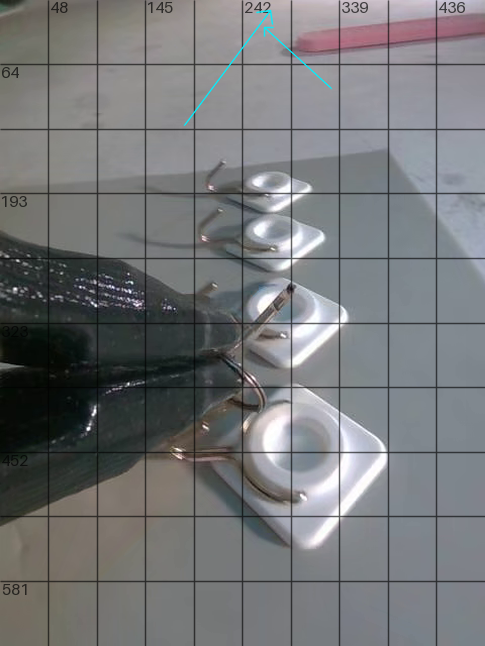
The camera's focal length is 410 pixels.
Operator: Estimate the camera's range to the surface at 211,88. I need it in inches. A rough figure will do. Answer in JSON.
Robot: {"value_in": 21}
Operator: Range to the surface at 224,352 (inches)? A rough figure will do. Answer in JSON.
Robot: {"value_in": 4}
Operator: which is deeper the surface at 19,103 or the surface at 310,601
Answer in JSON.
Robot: {"value": "surface at 19,103"}
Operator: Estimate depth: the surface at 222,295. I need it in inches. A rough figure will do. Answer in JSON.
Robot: {"value_in": 8}
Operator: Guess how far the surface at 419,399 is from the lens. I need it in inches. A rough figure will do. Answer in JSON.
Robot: {"value_in": 6}
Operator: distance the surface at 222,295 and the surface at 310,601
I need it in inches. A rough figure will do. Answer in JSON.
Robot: {"value_in": 5}
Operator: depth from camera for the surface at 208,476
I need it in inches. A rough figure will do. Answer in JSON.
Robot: {"value_in": 5}
